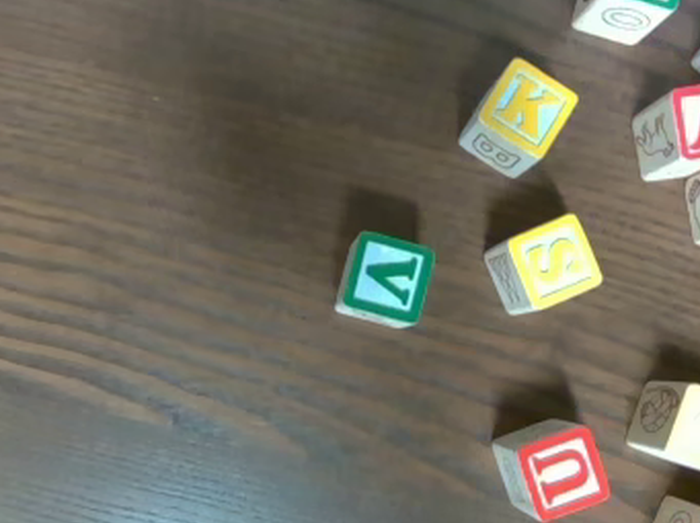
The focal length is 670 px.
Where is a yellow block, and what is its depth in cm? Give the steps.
Location: (528, 107)
Edge pixels: (495, 88), (560, 128)
Size in pixels = √((560 - 495)² + (128 - 88)²) = 76 px
Real size ≈ 3.0 cm
Depth = focal length · real size / size in pixels = 670 · 3.0 / 76 = 26.4 cm
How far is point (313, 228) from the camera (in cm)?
28.7
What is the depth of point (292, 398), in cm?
28.6
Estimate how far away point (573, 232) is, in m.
0.26
